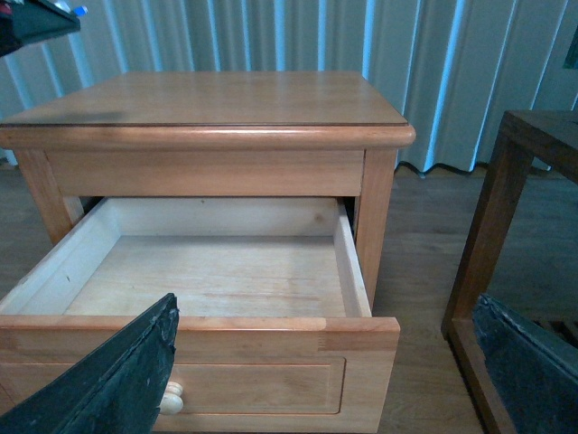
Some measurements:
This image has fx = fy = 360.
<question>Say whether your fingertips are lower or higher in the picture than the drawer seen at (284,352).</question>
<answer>In the picture, the fingertips appear higher than the drawer seen at (284,352).</answer>
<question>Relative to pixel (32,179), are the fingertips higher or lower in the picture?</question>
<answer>The fingertips are lower in the picture.</answer>
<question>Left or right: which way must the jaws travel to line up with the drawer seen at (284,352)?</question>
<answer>That's left.</answer>
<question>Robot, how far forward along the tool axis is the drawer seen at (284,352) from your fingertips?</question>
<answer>The drawer seen at (284,352): 4.6 in.</answer>
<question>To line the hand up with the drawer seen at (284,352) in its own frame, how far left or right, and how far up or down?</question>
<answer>Go 0.5 in to the left and 6.3 in down.</answer>
